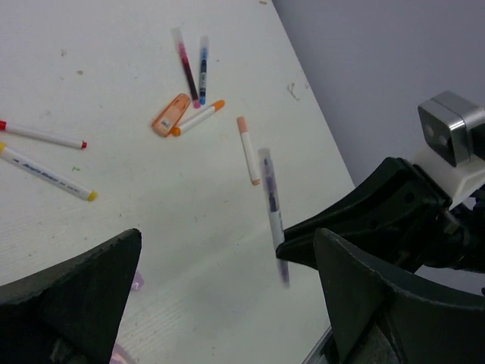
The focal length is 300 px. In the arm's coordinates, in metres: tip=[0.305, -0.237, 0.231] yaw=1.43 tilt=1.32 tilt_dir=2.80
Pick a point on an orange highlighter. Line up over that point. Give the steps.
Orange highlighter: at (169, 117)
Going straight down, the gripper lands at: (105, 273)
Gap right in the image: about 0.044 m
Gap up in the image: about 0.208 m
Image right, in the arm's axes = (cos(yaw), sin(yaw)) = (cos(1.43), sin(1.43)) = (0.140, 0.990)
Image up, in the arm's axes = (-sin(yaw), cos(yaw)) = (-0.990, 0.140)
Move = gap right * image right + gap up * image up = 0.044 * (0.140, 0.990) + 0.208 * (-0.990, 0.140) = (-0.200, 0.073) m
Goal = tip + move = (0.305, -0.237) + (-0.200, 0.073) = (0.105, -0.164) m
Distance to move = sqrt((-0.200)^2 + 0.073^2) = 0.213 m
Lined up already (within 0.02 m)? 0.213 >= 0.02, so no
